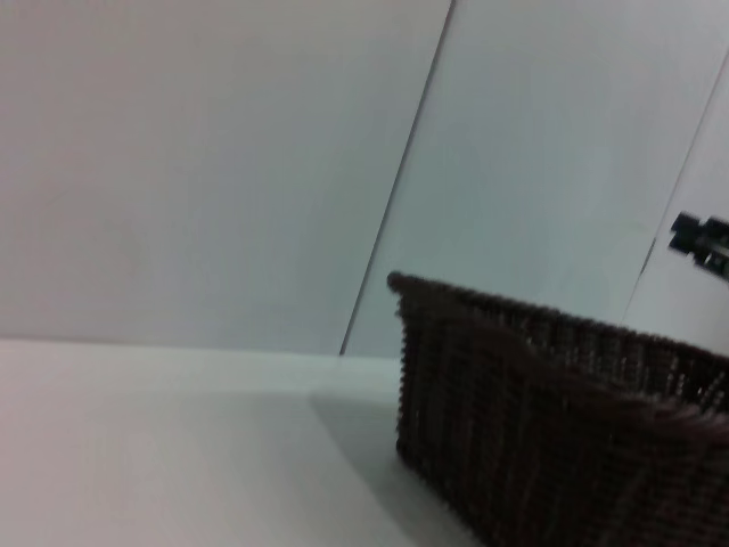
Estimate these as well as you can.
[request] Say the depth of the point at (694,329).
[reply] The point at (694,329) sits about 34 in away.
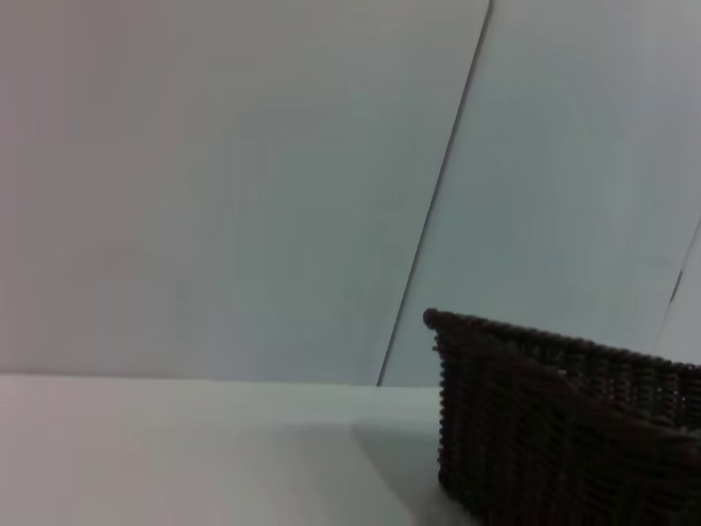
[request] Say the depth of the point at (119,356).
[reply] The point at (119,356) sits about 18 in away.
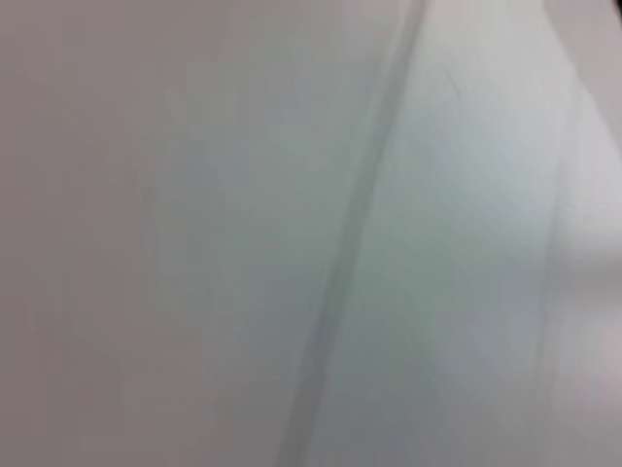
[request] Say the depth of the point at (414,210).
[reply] The point at (414,210) sits about 15 in away.
